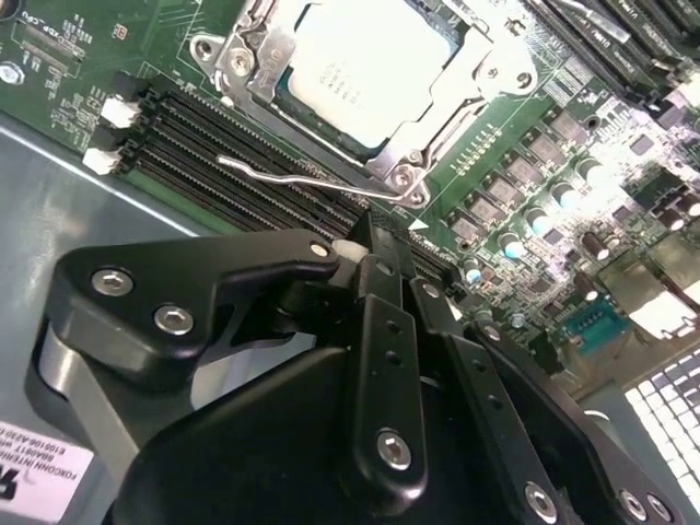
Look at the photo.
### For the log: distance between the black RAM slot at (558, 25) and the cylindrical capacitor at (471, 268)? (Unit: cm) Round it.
9 cm.

